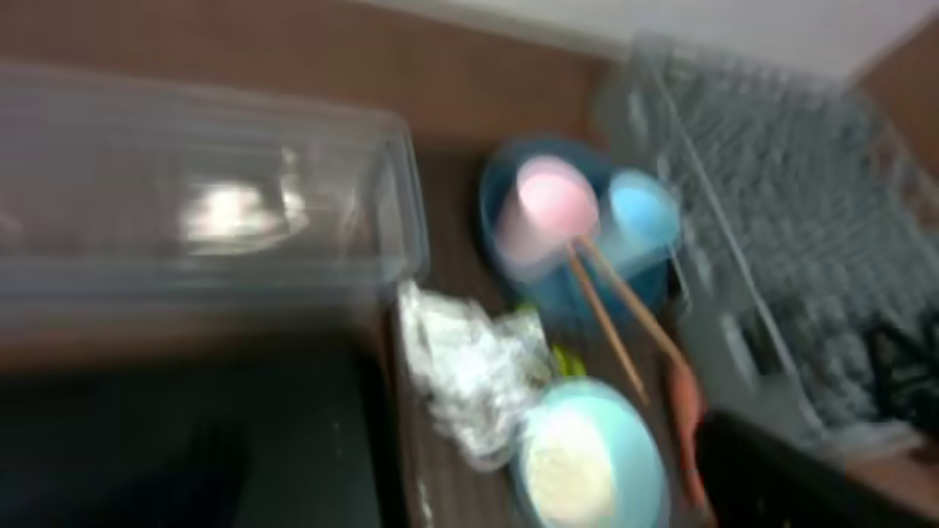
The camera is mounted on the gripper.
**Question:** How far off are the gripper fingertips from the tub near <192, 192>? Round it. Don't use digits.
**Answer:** Thirty-seven centimetres.

